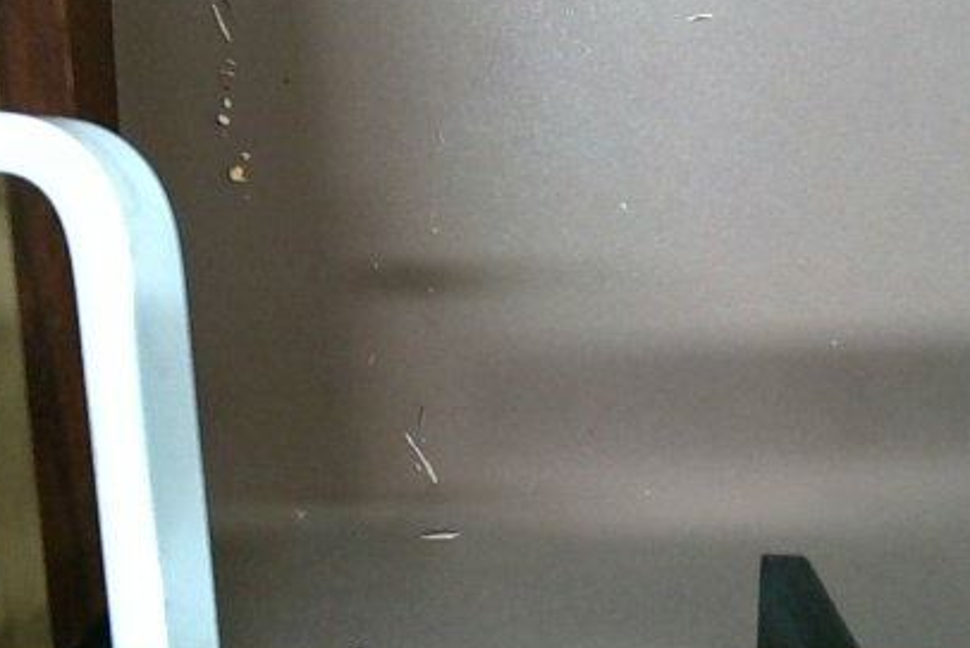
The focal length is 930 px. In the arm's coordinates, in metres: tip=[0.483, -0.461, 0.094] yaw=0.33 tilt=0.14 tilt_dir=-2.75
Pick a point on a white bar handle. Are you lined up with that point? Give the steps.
White bar handle: pixel (106, 197)
Where the gripper would land: (564, 406)
Gap right in the image ≈ -0.035 m
Gap up in the image ≈ 0.071 m
Image right, in the arm's axes = (cos(yaw), sin(yaw)) = (cos(0.33), sin(0.33)) = (0.946, 0.324)
Image up, in the arm's axes = (-sin(yaw), cos(yaw)) = (-0.324, 0.946)
Move = gap right * image right + gap up * image up = -0.035 * (0.946, 0.324) + 0.071 * (-0.324, 0.946) = (-0.056, 0.056) m
New position = tip + move = (0.483, -0.461) + (-0.056, 0.056) = (0.427, -0.405) m
Distance to move = sqrt((-0.056)^2 + 0.056^2) = 0.079 m
Lined up (within 0.02 m)? 0.079 >= 0.02, so no
